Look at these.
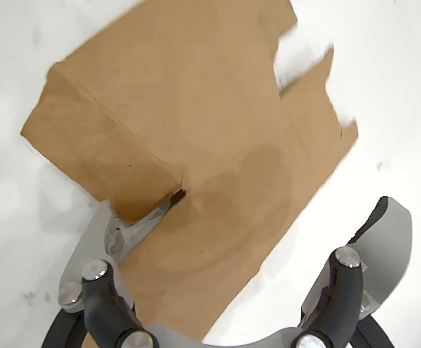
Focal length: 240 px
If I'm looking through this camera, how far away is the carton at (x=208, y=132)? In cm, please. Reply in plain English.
It's 13.9 cm away.

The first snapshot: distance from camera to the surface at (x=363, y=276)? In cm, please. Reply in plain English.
It's about 7.2 cm away.

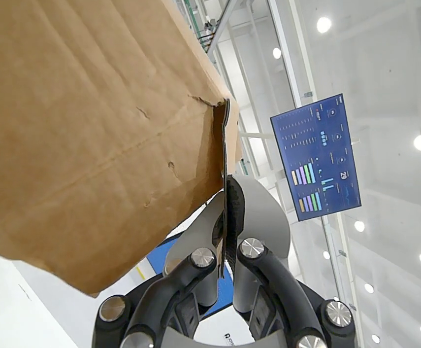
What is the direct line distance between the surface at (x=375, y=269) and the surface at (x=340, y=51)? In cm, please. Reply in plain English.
Just about 408.7 cm.

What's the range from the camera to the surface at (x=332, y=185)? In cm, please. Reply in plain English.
That's 238.6 cm.

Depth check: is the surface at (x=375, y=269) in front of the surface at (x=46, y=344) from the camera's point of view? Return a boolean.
false

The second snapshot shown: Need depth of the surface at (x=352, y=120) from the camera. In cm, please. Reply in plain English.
372.2 cm from the camera.

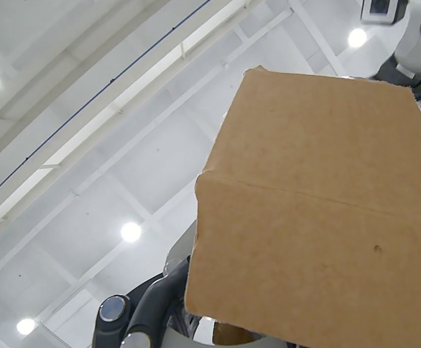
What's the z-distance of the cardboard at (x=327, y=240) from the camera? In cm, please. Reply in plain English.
6.1 cm or so.

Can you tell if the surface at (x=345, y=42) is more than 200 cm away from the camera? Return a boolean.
true

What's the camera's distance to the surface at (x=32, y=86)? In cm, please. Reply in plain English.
Its depth is about 299.5 cm.

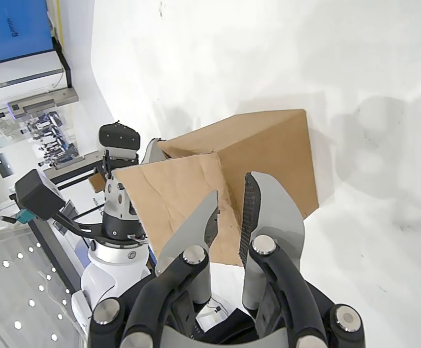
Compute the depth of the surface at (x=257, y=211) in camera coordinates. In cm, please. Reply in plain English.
10.1 cm or so.

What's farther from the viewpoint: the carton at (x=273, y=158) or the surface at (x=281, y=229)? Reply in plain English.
The carton at (x=273, y=158) is the more distant one.

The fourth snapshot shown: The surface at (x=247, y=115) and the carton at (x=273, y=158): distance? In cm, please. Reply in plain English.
I'd say 6.7 cm.

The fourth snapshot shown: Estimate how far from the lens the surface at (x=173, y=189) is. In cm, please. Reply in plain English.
It's 14.8 cm away.

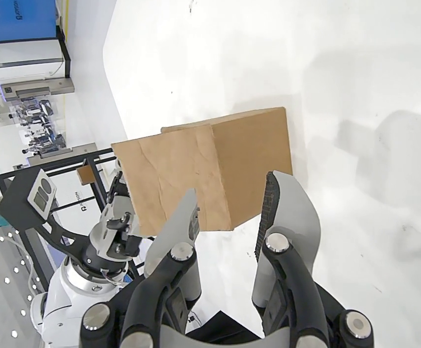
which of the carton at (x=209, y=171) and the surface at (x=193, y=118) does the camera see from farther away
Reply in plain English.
The surface at (x=193, y=118), it's more distant.

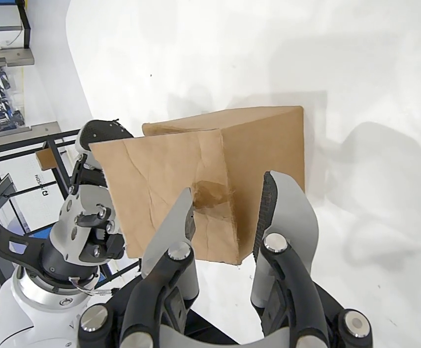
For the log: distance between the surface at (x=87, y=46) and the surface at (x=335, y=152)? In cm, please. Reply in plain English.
~44.4 cm

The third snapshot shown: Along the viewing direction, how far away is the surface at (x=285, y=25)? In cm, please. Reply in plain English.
About 314.9 cm.

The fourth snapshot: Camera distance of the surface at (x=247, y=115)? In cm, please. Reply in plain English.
Approximately 19.6 cm.

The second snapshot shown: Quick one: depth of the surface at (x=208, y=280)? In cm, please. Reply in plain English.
7.9 cm from the camera.

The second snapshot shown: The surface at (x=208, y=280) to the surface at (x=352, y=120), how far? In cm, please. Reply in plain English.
roughly 442.0 cm

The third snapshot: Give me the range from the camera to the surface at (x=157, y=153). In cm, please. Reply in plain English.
Its depth is about 351.4 cm.

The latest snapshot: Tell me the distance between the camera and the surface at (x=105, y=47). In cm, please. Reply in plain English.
Looks like 36.7 cm.

